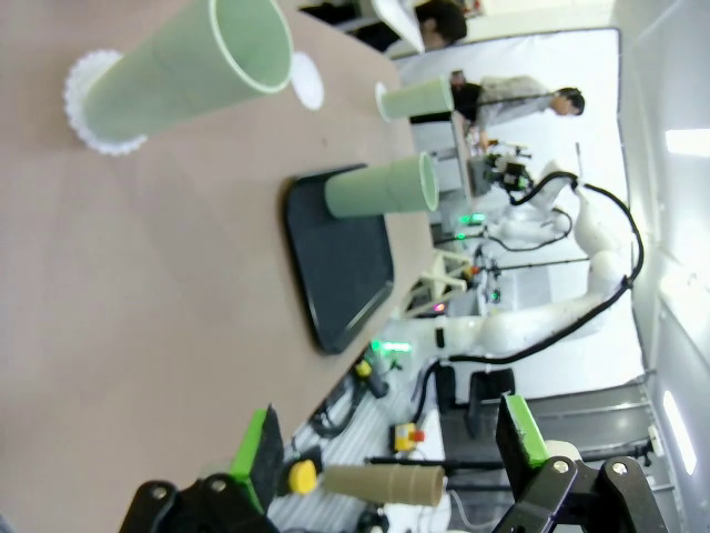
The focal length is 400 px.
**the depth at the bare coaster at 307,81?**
Around 0.602 metres

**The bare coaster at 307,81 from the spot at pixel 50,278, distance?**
Around 0.504 metres

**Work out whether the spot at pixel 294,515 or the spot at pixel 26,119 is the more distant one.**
The spot at pixel 294,515

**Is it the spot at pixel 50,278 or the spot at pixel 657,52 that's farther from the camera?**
The spot at pixel 657,52

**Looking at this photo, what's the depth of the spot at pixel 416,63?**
Around 2.785 metres

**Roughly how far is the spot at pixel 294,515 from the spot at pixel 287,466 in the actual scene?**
Around 0.111 metres

